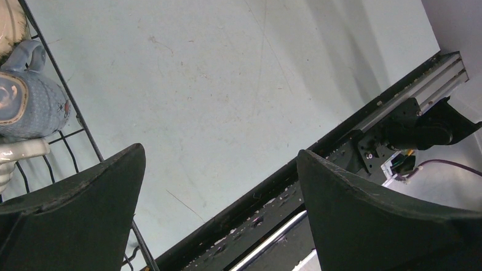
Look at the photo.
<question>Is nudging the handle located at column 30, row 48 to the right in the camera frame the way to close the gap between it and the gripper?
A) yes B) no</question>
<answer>A)</answer>
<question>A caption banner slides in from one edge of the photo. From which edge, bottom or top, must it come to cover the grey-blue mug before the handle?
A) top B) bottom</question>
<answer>B)</answer>
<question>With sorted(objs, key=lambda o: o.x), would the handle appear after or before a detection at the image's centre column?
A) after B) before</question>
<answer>B)</answer>
